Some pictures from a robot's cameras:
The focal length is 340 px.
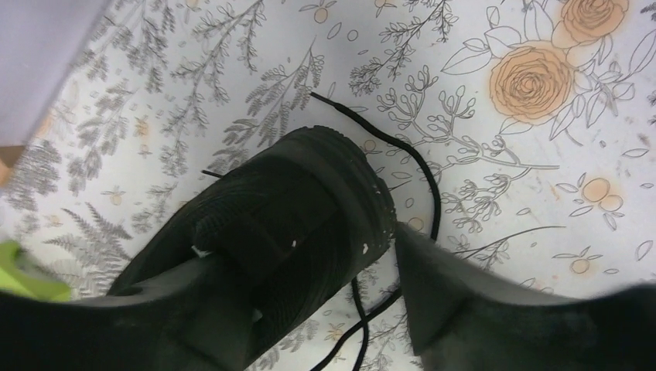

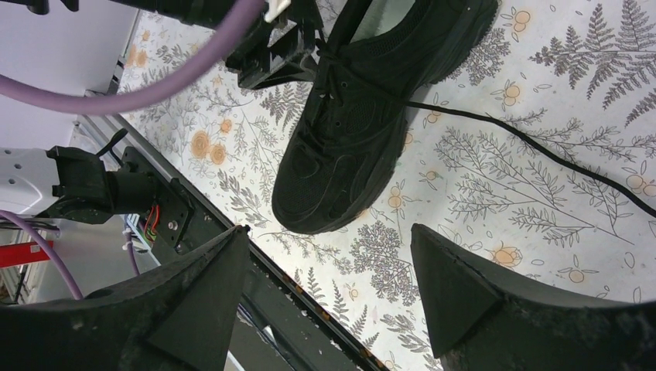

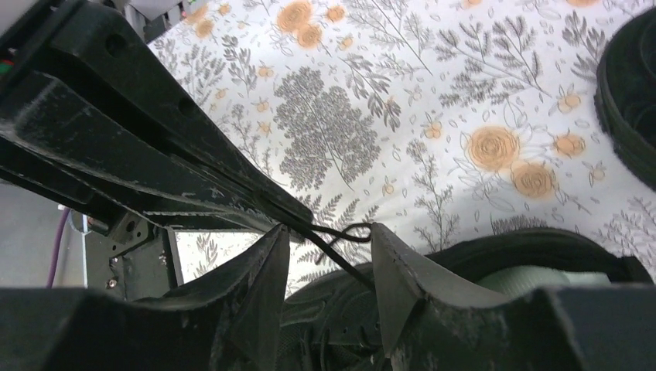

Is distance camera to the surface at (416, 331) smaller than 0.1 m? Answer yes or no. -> Yes
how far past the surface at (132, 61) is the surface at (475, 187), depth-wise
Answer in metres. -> Approximately 0.161 m
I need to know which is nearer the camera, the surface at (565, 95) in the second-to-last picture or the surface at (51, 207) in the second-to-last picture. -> The surface at (565, 95) in the second-to-last picture
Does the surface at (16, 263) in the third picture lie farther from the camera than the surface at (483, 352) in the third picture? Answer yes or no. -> Yes
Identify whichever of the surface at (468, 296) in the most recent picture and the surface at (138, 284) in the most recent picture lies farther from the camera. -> The surface at (138, 284) in the most recent picture
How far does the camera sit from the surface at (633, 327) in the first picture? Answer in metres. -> Approximately 0.036 m
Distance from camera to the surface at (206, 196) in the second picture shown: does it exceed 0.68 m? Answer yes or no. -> No
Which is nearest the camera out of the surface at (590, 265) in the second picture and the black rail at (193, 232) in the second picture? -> The surface at (590, 265) in the second picture
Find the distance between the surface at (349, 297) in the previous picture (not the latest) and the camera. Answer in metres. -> Approximately 0.341 m
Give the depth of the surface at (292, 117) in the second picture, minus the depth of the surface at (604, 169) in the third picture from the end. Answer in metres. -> 0.215 m
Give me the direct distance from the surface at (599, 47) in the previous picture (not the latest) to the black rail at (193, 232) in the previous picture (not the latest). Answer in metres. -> Approximately 0.480 m
